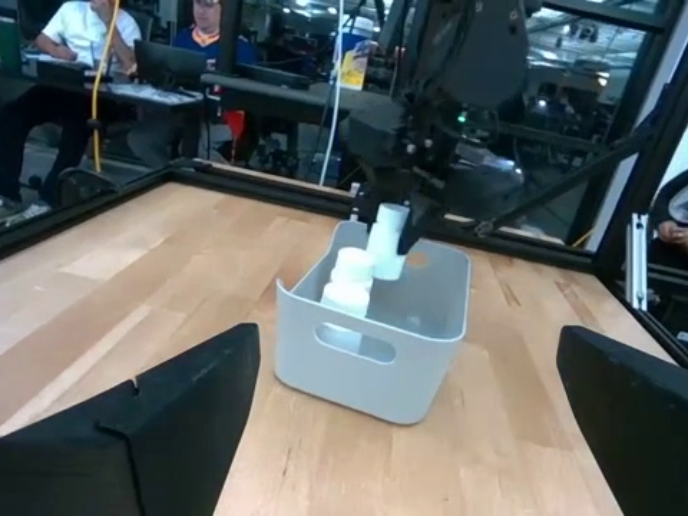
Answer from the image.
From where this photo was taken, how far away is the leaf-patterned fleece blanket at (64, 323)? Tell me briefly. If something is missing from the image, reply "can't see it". can't see it
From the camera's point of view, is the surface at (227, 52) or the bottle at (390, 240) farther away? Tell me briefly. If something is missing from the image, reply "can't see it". That's the surface at (227, 52).
